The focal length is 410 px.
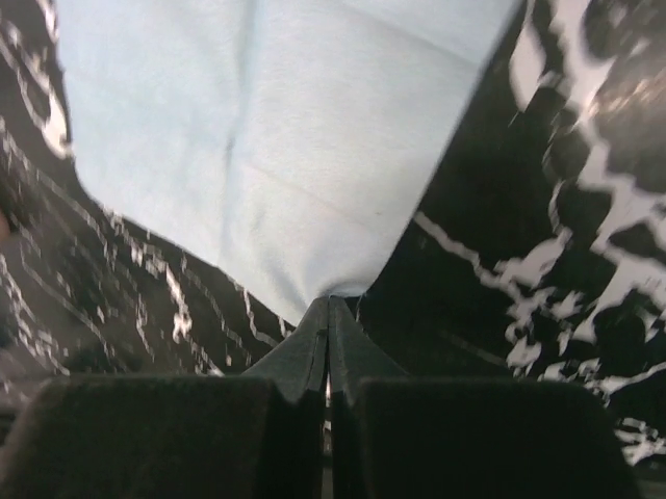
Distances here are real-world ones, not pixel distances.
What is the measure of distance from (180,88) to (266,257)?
0.065 metres

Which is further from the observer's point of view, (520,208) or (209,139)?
(209,139)

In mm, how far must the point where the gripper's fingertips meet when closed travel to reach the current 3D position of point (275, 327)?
39

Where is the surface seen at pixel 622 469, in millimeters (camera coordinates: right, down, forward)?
(21, 16, 29)

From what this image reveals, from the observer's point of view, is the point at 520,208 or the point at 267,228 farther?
the point at 267,228

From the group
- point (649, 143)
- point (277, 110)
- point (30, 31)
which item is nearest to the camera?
point (649, 143)

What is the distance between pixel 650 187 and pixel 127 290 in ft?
0.707

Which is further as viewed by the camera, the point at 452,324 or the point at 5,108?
the point at 5,108

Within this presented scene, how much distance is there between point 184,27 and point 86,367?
0.824 ft

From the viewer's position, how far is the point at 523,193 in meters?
0.108

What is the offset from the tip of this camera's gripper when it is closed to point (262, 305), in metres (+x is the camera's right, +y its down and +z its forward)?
(-0.028, 0.002, 0.023)

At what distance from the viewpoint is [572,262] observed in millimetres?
113

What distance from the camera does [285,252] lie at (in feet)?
0.498

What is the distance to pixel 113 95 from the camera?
0.143 metres

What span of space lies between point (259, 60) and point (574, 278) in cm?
10.9

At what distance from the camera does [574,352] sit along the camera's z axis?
0.128 m

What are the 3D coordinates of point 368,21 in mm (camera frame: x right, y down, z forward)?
(9, -57, 99)

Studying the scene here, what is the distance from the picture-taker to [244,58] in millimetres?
117

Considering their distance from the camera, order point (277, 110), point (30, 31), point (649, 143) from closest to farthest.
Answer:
point (649, 143) → point (277, 110) → point (30, 31)

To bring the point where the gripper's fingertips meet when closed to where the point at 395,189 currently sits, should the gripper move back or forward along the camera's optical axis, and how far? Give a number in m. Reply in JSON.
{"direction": "back", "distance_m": 0.028}

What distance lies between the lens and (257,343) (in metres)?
0.189

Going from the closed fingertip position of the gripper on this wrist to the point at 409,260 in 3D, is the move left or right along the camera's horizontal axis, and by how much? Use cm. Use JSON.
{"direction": "right", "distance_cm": 2.6}

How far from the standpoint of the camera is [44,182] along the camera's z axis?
187 millimetres

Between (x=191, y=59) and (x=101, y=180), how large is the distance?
77 mm

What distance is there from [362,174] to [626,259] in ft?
0.246

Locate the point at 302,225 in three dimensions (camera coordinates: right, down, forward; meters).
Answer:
(-0.011, -0.010, 0.142)

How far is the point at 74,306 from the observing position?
9.42 inches
